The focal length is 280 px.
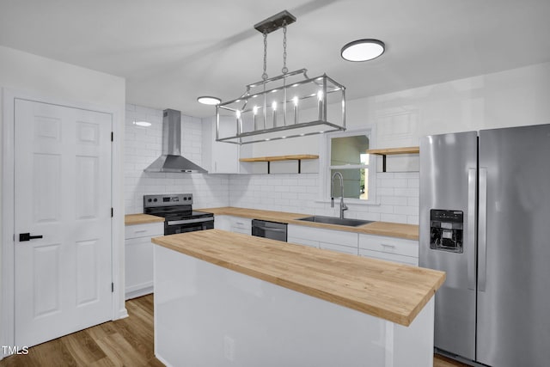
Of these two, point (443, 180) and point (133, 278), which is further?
point (133, 278)

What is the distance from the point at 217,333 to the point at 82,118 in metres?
2.31

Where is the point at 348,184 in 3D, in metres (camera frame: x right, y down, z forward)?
(1.05, 0.01, 4.05)

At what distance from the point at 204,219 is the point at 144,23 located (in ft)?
8.94

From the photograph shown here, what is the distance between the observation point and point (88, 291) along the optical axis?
274 cm

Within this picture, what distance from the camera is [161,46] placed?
2.24 m

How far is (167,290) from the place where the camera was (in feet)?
7.11

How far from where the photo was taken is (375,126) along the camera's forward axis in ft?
11.5

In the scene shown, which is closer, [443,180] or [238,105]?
[443,180]

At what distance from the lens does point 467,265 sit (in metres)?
2.26

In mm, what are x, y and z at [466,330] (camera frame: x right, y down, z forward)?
(1525, 1172, 2264)

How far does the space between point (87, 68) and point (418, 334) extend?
10.9 ft

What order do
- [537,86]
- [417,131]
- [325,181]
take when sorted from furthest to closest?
[325,181] → [417,131] → [537,86]

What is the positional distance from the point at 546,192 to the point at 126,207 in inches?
174

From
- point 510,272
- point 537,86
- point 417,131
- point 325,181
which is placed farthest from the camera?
point 325,181

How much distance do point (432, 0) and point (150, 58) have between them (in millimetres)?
2152

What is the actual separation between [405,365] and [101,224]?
111 inches

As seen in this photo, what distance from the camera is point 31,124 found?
240 centimetres

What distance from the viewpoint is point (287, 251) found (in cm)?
186

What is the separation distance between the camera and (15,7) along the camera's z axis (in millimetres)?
1736

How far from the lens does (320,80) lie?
155 cm

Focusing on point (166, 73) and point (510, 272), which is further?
point (166, 73)

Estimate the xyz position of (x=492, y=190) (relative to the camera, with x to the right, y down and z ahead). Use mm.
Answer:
(1656, 52, 2158)
